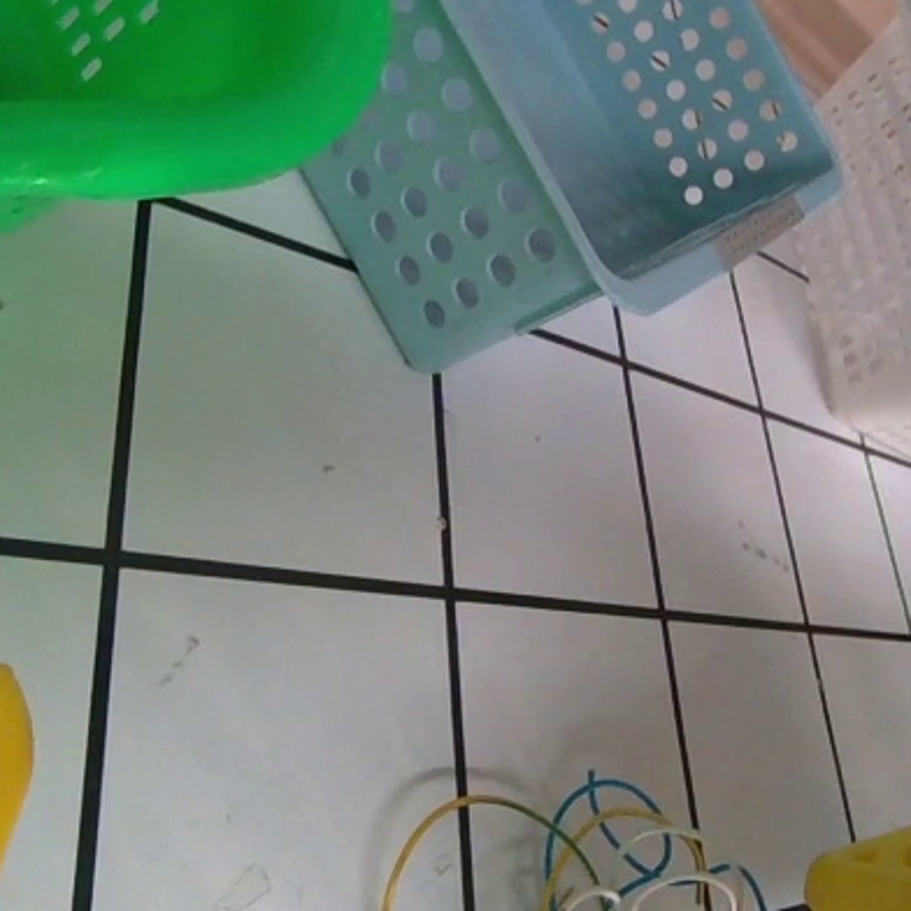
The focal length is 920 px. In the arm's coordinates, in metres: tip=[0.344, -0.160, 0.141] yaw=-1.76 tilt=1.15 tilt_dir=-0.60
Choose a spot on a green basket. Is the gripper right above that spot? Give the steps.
Green basket: at (75, 70)
Spot straight below the gripper: (25, 804)
Offset right in the image: about -0.036 m (as if seen from straight overhead; perspective puts the point's pixel right of the landing spot)
Offset up in the image: about 0.160 m
Image right, in the arm's axes = (cos(yaw), sin(yaw)) = (cos(-1.76), sin(-1.76)) = (-0.188, -0.982)
Image up, in the arm's axes = (-sin(yaw), cos(yaw)) = (0.982, -0.188)
Move = offset right * image right + offset up * image up = -0.036 * (-0.188, -0.982) + 0.160 * (0.982, -0.188) = (0.164, 0.005) m
New position = tip + move = (0.344, -0.160) + (0.164, 0.005) = (0.508, -0.155) m
Distance to move = sqrt(0.164^2 + 0.005^2) = 0.164 m
Lined up (within 0.02 m)? 0.164 >= 0.02, so no
